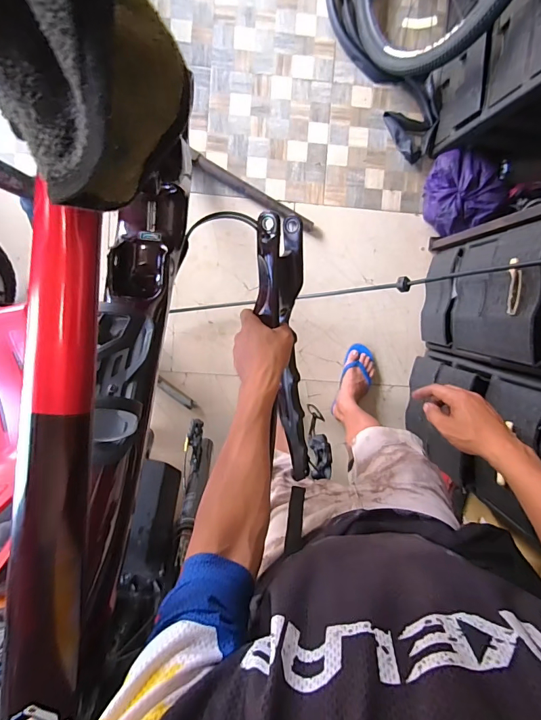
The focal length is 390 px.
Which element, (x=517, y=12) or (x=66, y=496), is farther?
(x=517, y=12)

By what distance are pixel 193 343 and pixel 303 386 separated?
404 mm

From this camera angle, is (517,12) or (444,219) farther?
(444,219)

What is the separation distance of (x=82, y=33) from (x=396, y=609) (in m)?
0.349

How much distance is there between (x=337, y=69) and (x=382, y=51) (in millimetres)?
151

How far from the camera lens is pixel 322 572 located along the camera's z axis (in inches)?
13.91

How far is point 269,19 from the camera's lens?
3.931 feet

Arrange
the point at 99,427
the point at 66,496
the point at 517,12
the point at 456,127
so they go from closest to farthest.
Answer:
the point at 66,496, the point at 99,427, the point at 517,12, the point at 456,127

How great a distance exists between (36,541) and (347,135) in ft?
4.499

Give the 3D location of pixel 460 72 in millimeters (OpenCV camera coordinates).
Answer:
(576, -876, 1116)

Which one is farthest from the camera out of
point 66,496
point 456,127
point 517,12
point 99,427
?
point 456,127

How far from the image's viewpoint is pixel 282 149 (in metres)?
1.250

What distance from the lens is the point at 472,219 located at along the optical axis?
47.27 inches

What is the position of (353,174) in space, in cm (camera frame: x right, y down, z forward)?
(28.0, -63.0, 127.5)

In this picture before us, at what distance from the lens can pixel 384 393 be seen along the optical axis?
1.361 metres

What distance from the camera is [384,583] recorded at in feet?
1.048

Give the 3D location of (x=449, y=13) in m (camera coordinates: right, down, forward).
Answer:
(0.576, -1.112, 1.168)

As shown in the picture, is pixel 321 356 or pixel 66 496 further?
pixel 321 356

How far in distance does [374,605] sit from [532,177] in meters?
1.367

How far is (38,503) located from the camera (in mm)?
292

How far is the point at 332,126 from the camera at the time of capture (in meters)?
1.249

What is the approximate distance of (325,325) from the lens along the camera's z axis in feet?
4.426

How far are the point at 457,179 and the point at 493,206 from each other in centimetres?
14.2
